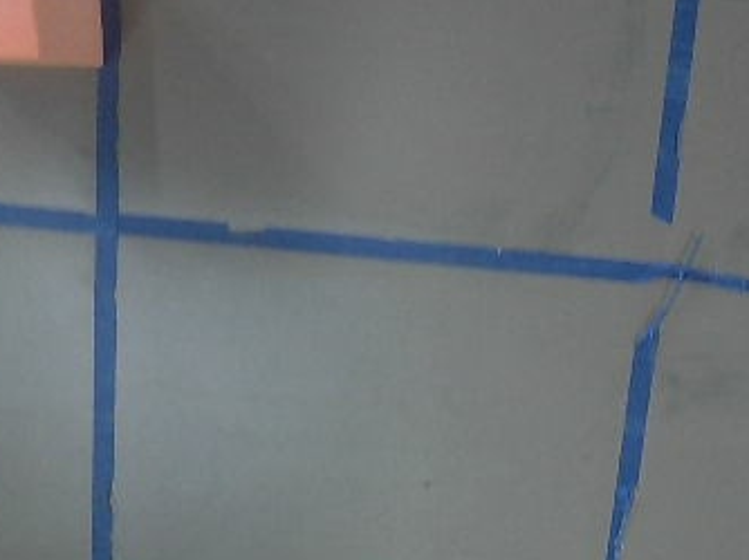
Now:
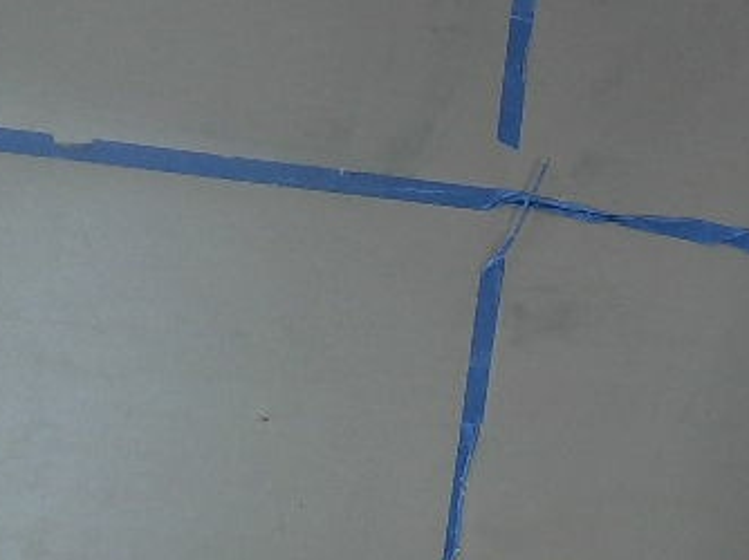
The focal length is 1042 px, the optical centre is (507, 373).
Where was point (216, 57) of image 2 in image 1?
[379, 143]
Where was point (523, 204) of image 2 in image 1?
[678, 277]
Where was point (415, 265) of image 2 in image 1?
[571, 337]
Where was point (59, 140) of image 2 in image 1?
[234, 228]
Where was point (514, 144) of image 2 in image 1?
[669, 218]
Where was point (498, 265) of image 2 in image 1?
[653, 336]
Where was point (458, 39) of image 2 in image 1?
[613, 117]
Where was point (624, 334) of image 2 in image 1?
out of view
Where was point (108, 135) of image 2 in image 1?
[280, 221]
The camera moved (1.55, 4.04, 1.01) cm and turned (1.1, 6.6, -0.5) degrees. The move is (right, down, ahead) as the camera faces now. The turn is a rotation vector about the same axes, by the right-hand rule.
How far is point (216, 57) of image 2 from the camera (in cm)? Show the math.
Same point in image 1: (379, 143)
Lens distortion: small
Corrected for the turn = (379, 143) rotated by (-1.1, -6.6, 0.5) degrees = (258, 158)
Parallax in y = 158 - 57 = 101 px
Pixels from centre = 158 - 373 = -215 px
Depth = (focal length · move down - pixels from centre · move ahead) / parallax = (1042 · 4.04 - (-215) · 1.01) / 101 = (4209.68 - (-217.15)) / 101 = 4426.83 / 101 = 43.8 cm
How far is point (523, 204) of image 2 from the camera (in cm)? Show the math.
Same point in image 1: (678, 277)
Lens distortion: small
Corrected for the turn = (678, 277) rotated by (-1.1, -6.6, 0.5) degrees = (557, 299)
Parallax in y = 299 - 204 = 95 px
Pixels from centre = 299 - 373 = -74 px
Depth = (focal length · move down - pixels from centre · move ahead) / parallax = (1042 · 4.04 - (-74) · 1.01) / 95 = (4209.68 - (-74.74)) / 95 = 4284.42 / 95 = 45.1 cm
